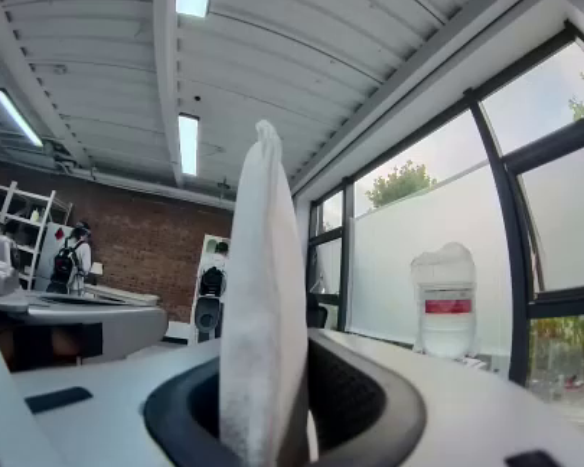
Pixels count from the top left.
what depth is the point at 361,325 at
1.99 m
Compute the depth of the point at 176,91 in camera coordinates.
1.67 m
If I'm looking through this camera, how far away is the point at 372,235?
2.07 m
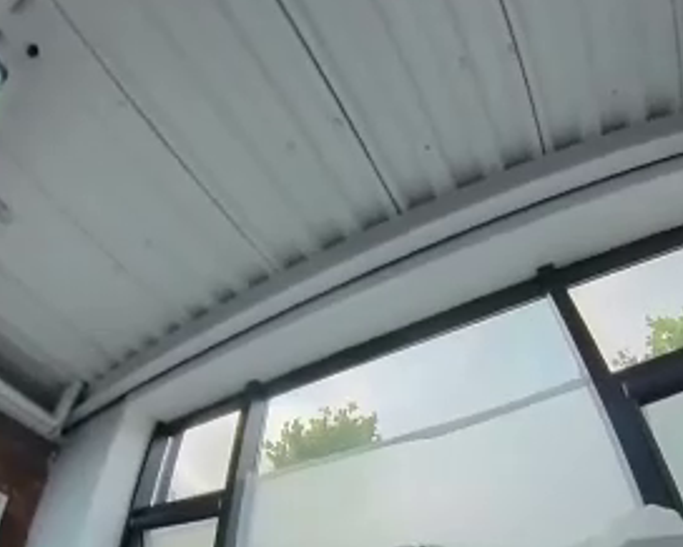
what depth is the point at 322,96 at
1.45 m
Compute the depth of the point at 480,420 in camera coordinates.
1.21 m
If I'm looking through this camera, how far away is the point at 483,513?
0.95 m
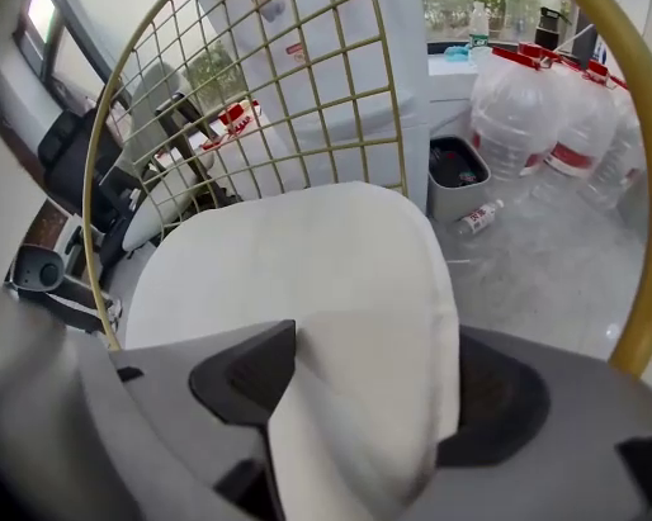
what depth is the point at 511,85 at
0.19 m
Compute the depth of the point at 372,161 in camera coordinates.
0.37 m
If I'm looking through this camera, how far away is the point at 489,100?
0.27 m
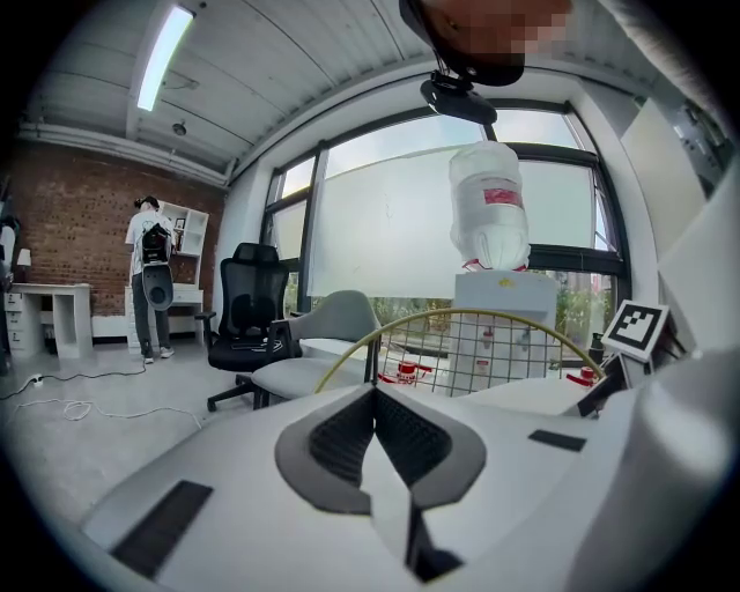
what depth is the point at 433,229 at
1.11 m
Compute the depth of the point at 313,195 in camera coordinates.
1.54 m
If I'm looking through this camera, how far away is the point at 343,138?
1.46 m
